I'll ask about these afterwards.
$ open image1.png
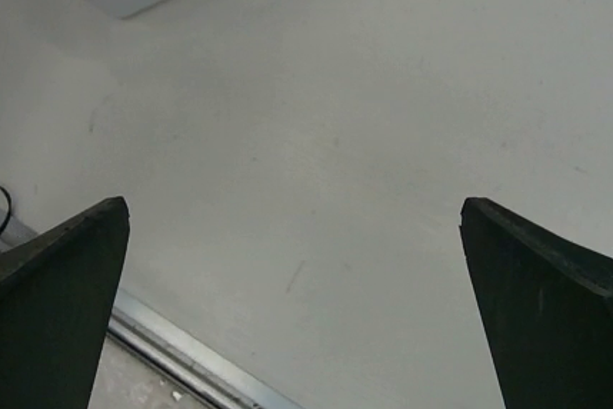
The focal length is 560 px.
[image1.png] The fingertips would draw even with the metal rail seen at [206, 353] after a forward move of 93 millimeters.
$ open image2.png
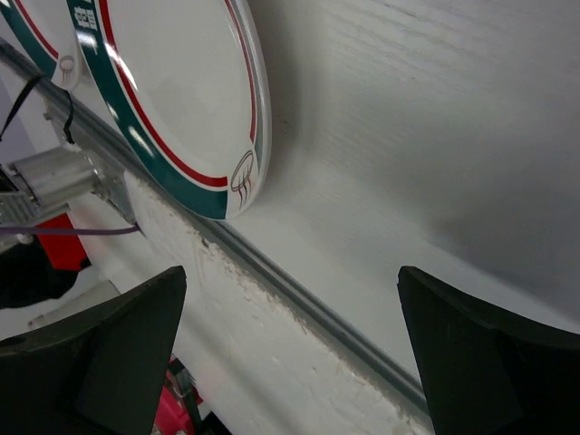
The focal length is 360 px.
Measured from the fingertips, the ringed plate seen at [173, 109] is 173 millimeters away.
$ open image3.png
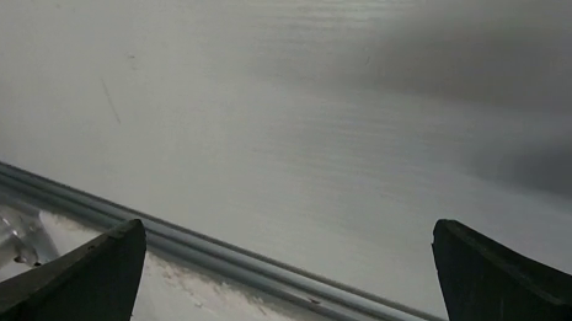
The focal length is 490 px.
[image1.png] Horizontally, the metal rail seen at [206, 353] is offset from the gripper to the left.
